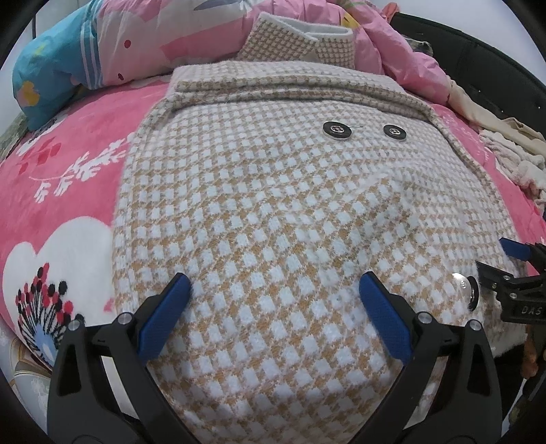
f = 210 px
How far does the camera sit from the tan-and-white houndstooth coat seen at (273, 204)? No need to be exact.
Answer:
5 inches
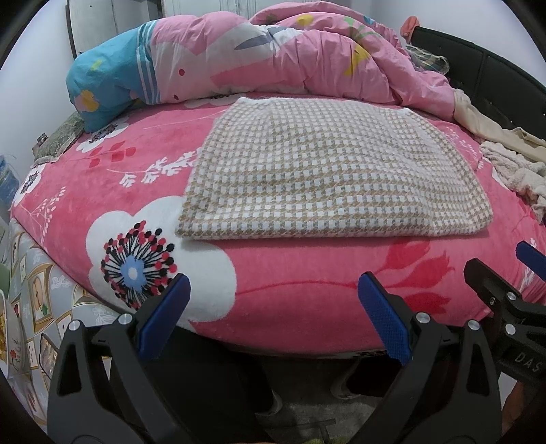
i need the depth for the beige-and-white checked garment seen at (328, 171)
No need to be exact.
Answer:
9 inches
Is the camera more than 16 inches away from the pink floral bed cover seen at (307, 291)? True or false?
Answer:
false
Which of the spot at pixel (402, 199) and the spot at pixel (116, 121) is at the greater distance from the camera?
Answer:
the spot at pixel (116, 121)
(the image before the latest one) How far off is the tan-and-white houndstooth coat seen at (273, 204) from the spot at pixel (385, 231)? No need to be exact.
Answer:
3 inches
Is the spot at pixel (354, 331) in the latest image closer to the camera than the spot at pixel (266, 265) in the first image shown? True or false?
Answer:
false
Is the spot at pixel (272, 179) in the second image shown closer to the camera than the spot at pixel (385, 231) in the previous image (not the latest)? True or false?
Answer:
false
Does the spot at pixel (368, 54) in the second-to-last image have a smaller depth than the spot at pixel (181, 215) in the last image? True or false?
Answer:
false
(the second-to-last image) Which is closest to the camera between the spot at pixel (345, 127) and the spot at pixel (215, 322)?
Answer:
the spot at pixel (215, 322)
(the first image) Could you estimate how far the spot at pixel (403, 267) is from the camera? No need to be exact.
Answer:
4 inches
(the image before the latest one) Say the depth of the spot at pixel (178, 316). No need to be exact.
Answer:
3 inches
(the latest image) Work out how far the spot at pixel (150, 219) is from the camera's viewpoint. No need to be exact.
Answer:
10 inches
